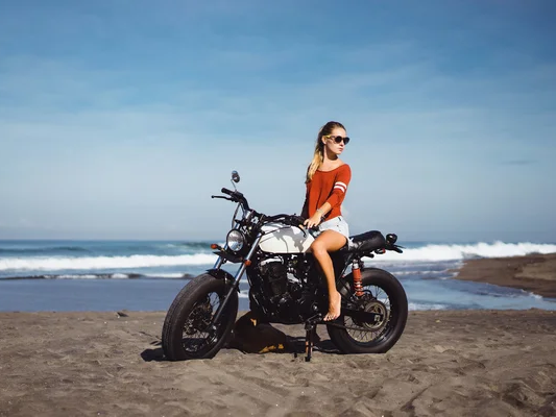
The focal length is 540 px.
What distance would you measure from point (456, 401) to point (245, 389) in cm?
158

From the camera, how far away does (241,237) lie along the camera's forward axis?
4995mm

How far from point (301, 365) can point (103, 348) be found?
2.22m

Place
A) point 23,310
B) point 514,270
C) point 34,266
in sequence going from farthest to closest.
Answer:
point 34,266 → point 514,270 → point 23,310

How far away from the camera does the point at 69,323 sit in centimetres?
785

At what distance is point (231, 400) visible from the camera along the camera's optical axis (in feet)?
12.9

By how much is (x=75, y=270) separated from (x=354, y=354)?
22236 millimetres

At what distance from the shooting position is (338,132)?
5.66 m

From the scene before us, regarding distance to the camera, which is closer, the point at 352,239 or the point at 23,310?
the point at 352,239

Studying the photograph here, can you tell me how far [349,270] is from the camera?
20.0ft

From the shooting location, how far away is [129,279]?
19.0 metres

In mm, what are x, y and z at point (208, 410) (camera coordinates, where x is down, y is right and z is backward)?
(1384, -479, -3723)

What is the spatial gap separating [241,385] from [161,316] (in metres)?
5.13

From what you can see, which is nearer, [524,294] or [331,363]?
[331,363]

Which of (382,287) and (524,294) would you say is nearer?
(382,287)

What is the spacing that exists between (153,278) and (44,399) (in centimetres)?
1592

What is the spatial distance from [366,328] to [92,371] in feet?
8.82

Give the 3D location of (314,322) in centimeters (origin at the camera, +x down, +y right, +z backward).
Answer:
(112, 36, -531)

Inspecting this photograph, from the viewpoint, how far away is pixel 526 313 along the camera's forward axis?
368 inches

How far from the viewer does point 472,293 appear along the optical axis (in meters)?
13.8

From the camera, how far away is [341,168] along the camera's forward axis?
549cm

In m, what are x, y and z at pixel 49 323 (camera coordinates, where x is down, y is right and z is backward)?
(1.66, -3.30, -7.83)

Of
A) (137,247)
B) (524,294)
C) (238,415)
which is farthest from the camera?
(137,247)
